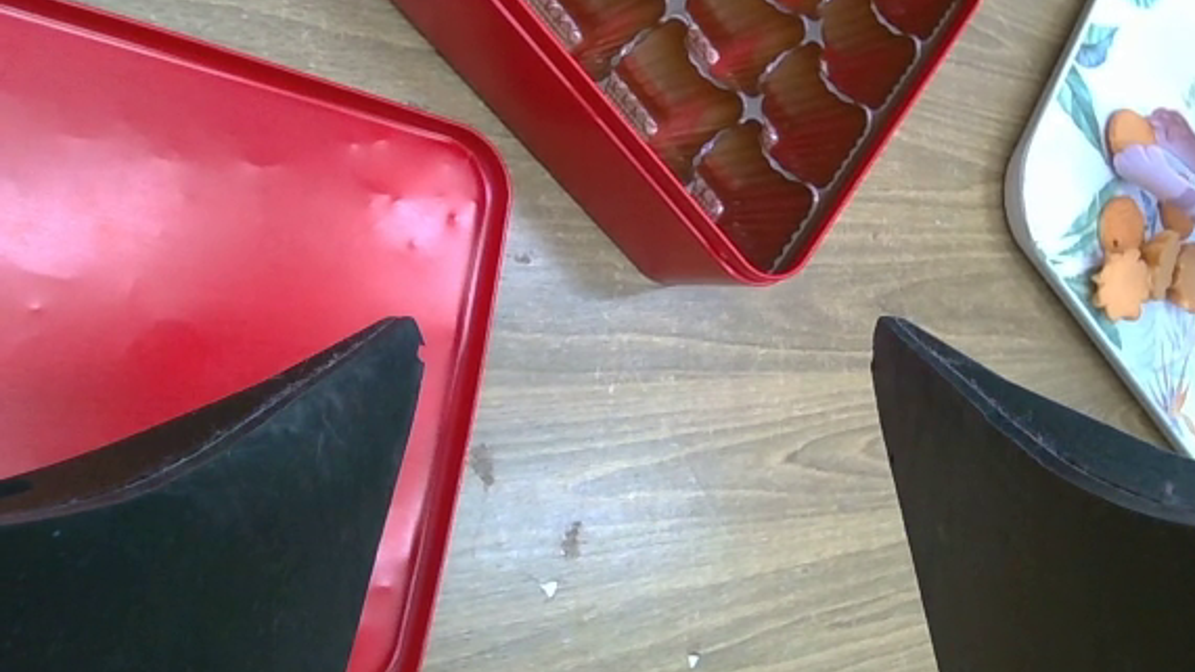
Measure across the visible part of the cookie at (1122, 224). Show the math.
Actual size ≈ 3.2 cm
Edge pixels: (1122, 195), (1122, 250)
Apparent size = 250 - 195 = 55 px
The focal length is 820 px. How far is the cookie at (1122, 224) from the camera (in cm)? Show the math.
Depth = focal length · actual size / apparent size = 820 · 3.2 / 55 = 47.7 cm
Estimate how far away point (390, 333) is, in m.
0.14
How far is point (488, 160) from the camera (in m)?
0.27
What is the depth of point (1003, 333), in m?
0.43
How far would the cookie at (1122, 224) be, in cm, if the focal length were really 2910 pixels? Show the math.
Depth = focal length · actual size / apparent size = 2910 · 3.2 / 55 = 169.3 cm
